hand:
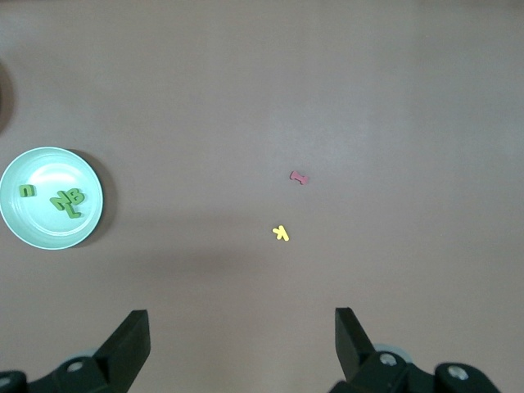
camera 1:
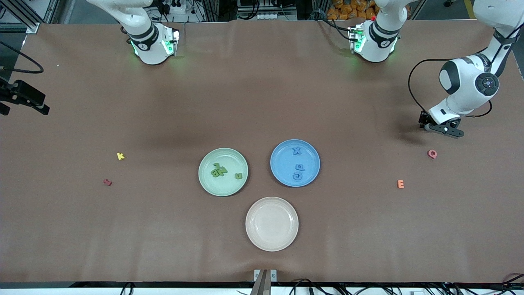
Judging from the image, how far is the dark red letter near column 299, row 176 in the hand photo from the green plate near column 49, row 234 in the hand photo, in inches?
My estimate is 19.0 in.
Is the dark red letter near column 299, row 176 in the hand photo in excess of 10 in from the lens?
yes
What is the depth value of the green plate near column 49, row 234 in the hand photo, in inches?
It's roughly 23.2 in from the lens.
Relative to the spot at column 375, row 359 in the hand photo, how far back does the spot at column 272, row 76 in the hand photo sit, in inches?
Looks like 18.5 in.
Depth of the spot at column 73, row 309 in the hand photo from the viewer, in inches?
I'd say 24.1 in.
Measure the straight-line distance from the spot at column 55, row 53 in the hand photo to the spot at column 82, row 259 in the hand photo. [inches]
Just about 15.1 in.
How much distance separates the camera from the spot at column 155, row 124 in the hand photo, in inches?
I'd say 22.9 in.
